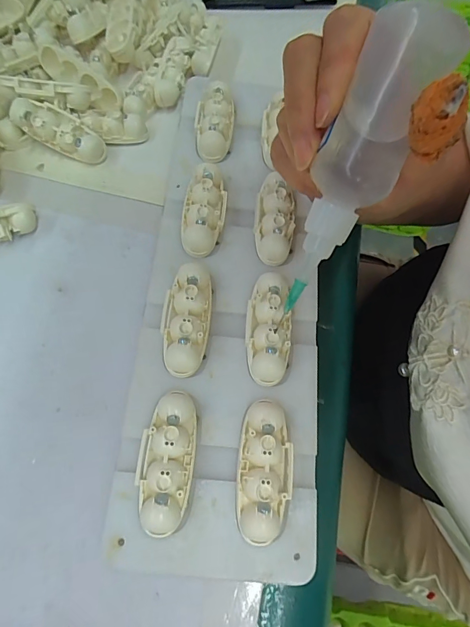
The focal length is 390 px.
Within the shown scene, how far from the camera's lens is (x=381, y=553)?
1.159 feet

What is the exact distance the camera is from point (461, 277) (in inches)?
9.55

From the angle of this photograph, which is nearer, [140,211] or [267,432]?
[267,432]

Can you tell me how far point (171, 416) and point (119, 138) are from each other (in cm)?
20.6

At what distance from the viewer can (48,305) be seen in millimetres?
235

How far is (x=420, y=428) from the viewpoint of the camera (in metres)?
0.24

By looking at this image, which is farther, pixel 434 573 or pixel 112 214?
pixel 434 573

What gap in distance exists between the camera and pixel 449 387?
23.5 cm

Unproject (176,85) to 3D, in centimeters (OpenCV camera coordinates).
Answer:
(-4.4, -17.1, 29.1)

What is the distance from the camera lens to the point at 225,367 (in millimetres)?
211

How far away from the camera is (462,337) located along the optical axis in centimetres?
23.7

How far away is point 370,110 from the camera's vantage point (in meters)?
0.15

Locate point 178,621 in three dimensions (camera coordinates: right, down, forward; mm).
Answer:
(-26, 145, 182)

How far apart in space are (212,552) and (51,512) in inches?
3.26

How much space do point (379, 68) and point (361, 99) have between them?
0.01m

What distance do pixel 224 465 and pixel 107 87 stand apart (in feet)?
0.88

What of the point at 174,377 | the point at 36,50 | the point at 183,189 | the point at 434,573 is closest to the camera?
the point at 174,377

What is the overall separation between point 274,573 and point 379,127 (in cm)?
19.7

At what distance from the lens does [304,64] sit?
0.531 ft

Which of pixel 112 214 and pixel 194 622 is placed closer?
pixel 194 622

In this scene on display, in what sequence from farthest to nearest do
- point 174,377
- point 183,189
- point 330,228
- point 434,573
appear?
1. point 434,573
2. point 183,189
3. point 174,377
4. point 330,228

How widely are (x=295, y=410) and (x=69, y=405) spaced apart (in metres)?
0.12

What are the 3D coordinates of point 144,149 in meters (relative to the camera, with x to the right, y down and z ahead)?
(-0.066, -0.120, 0.284)
